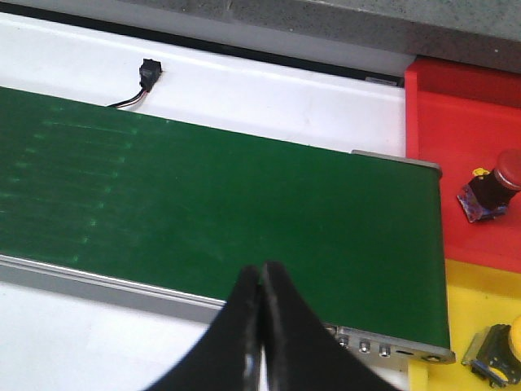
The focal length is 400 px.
1. From the camera's view, which way, left or right, would the gripper need to slide to meet the red button located at (509, 160)?
right
2. To slide the red button located at (509, 160) away from the centre of the photo, which side of it should you push on, left or right?
left
